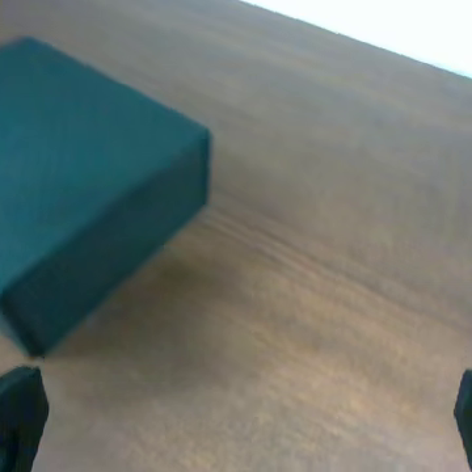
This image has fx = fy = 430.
Do you know how far the fingertips are from the container near <253, 420>?
Answer: roughly 19.1 cm
